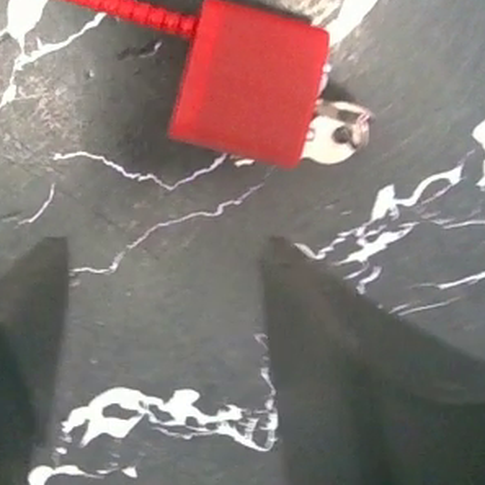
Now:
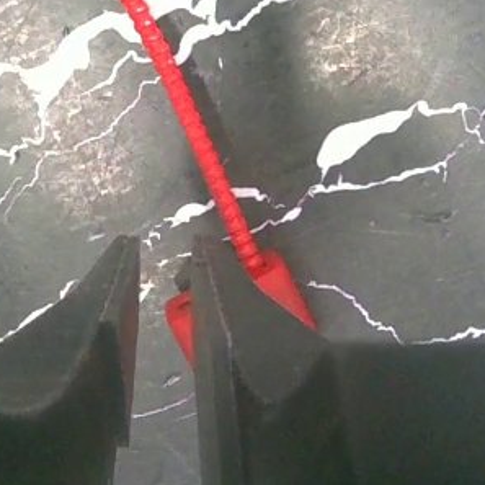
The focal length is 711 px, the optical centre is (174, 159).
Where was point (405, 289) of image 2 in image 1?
[148, 132]
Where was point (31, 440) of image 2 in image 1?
on the gripper
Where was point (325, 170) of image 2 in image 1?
[22, 39]
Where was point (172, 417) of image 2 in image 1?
out of view
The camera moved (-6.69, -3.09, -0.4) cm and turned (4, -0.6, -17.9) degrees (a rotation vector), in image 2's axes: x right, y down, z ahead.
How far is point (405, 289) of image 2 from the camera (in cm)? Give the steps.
In image 1: (148, 132)
Lens distortion: small
With the camera's turn undone = (148, 132) rotated by (-4, 0.6, 17.9) degrees = (157, 175)
Parallax in x = 157 - 405 = -248 px
Pixels from centre = 157 - 174 = -17 px
Depth = (focal length × move right - pixels from centre × move ahead) / parallax = (711 × (-6.69) - (-17) × (-0.4)) / (-248) = (-4756.59 - 6.8) / (-248) = -4763.39 / (-248) = 19.2 cm
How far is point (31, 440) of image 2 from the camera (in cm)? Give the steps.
In image 1: it moves with the camera, so can't triangulate
Depth by eye ≈ 4.7 cm
